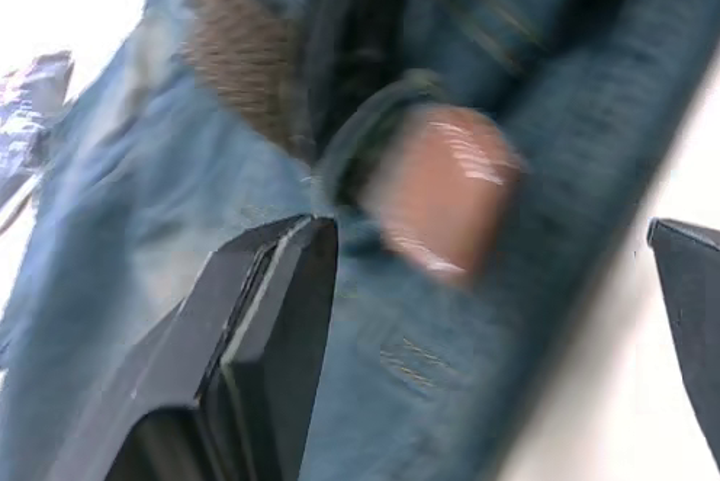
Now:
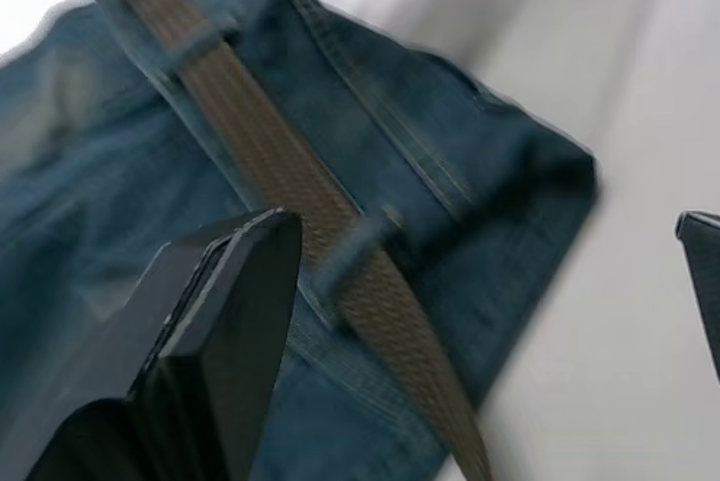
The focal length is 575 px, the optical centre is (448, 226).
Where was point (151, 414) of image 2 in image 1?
on the gripper
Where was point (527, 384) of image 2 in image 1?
[600, 378]
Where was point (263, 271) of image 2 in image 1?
on the gripper
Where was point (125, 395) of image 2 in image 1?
on the gripper
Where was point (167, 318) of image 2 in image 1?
on the gripper
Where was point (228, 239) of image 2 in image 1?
on the gripper
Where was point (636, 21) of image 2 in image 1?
out of view
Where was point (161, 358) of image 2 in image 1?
on the gripper
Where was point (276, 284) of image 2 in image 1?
on the gripper
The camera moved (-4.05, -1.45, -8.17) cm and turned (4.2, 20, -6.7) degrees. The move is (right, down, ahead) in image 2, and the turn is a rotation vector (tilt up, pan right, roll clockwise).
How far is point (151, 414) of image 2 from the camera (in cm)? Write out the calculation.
Same point in image 1: it moves with the camera, so can't triangulate
Depth by eye: about 5.7 cm
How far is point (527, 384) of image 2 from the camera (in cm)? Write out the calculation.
Same point in image 1: (600, 378)
Lens distortion: small
Without the rotation = (600, 378) rotated by (-4.2, -20, 6.7) degrees = (376, 425)
Parallax in x = 376 - 527 = -151 px
Pixels from centre = 376 - 448 = -72 px
Depth = (focal length * move right - pixels from centre * move ahead) / parallax = (575 * (-4.05) - (-72) * (-8.17)) / (-151) = (-2328.75 - 588.24) / (-151) = -2916.99 / (-151) = 19.3 cm
